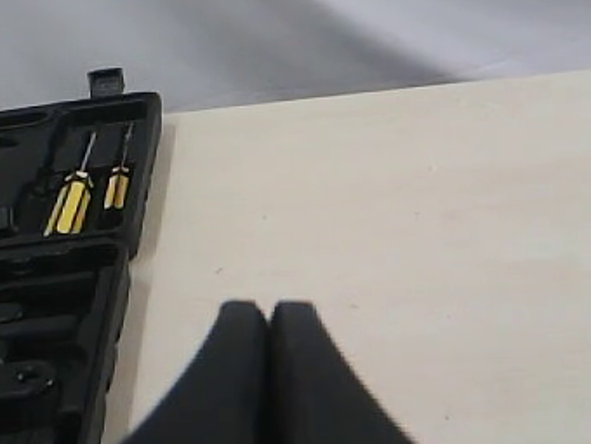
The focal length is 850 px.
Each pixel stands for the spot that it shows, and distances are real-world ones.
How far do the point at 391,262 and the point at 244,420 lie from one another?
0.411 meters

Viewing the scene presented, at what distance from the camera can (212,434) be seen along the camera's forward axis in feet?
0.268

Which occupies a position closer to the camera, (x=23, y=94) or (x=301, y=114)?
(x=301, y=114)

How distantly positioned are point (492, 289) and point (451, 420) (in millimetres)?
97

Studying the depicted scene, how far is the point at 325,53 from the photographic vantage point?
771 mm

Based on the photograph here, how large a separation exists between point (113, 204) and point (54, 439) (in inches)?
8.61

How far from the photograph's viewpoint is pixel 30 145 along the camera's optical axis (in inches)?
24.89

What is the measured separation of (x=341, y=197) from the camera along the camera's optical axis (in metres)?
0.559

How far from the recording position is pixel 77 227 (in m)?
0.531

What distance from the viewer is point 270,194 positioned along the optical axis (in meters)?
0.576

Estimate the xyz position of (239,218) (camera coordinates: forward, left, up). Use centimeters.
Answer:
(55.5, 3.7, 0.2)

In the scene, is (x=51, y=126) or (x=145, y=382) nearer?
(x=145, y=382)

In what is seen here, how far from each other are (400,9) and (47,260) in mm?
416

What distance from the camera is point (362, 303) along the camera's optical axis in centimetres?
46.3

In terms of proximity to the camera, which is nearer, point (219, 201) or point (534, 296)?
point (534, 296)

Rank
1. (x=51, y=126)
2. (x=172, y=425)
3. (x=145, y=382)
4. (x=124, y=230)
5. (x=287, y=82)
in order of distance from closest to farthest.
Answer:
(x=172, y=425) < (x=145, y=382) < (x=124, y=230) < (x=51, y=126) < (x=287, y=82)

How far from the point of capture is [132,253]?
518 mm

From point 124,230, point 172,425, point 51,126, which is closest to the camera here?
point 172,425

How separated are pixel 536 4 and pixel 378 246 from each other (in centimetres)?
36.1

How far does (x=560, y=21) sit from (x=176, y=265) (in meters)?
0.444

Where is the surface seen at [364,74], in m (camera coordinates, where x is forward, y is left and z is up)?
(0.779, -0.063, 0.135)

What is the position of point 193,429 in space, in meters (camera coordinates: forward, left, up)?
(0.082, 0.010, -0.019)

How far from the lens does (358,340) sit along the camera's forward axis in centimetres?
43.7
